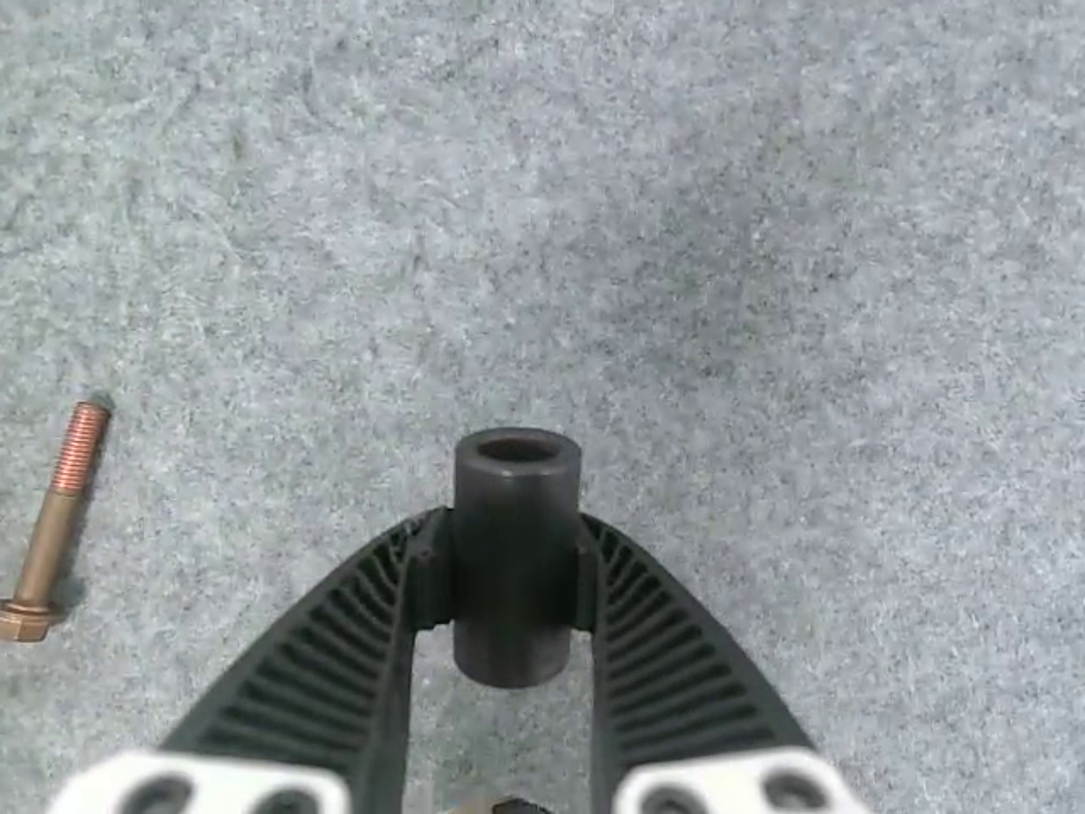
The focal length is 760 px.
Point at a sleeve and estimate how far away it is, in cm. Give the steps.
Position in the image: (517, 511)
Edges: (516, 428), (516, 687)
Size in pixels = 687 − 428 = 259 px
Actual size ≈ 4.4 cm
Depth = focal length × actual size / size in pixels = 760 × 4.4 / 259 = 12.9 cm
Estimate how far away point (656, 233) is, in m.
0.267
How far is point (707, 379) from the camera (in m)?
0.265
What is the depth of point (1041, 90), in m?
0.279
